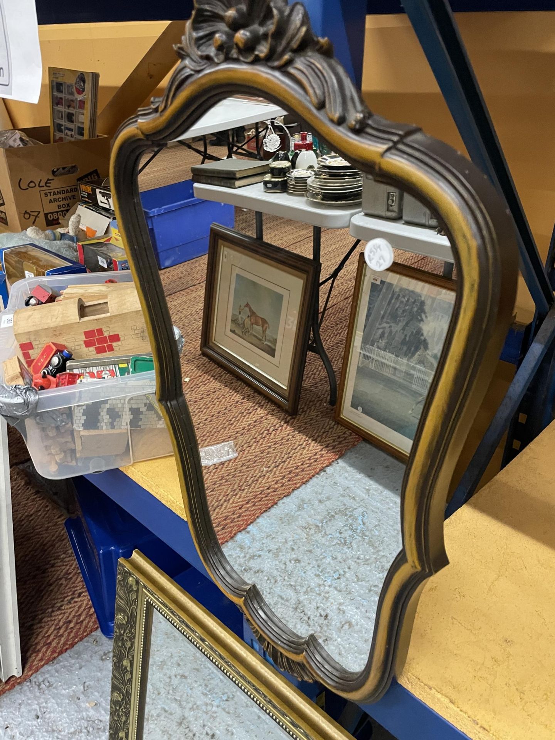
Report the depth value at the cardboard box at 102,255.
Answer: Its depth is about 2.45m.
